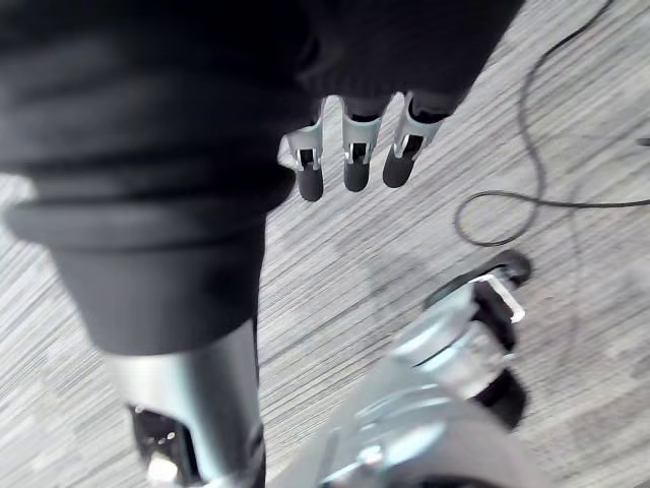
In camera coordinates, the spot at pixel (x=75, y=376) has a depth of 76.7 cm.
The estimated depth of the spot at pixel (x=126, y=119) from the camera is 4.0 cm.
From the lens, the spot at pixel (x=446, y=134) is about 52.6 cm away.
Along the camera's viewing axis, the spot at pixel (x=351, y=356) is 55.0 cm out.
